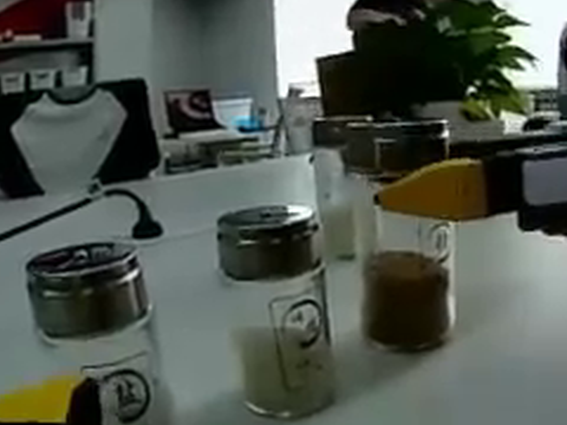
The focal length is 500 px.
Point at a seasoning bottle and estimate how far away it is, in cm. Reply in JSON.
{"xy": [268, 244], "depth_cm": 19.2}
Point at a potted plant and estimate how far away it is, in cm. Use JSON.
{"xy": [447, 62], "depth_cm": 94.9}
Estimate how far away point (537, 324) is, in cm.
27.1
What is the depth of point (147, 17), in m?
4.813
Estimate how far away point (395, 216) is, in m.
0.247
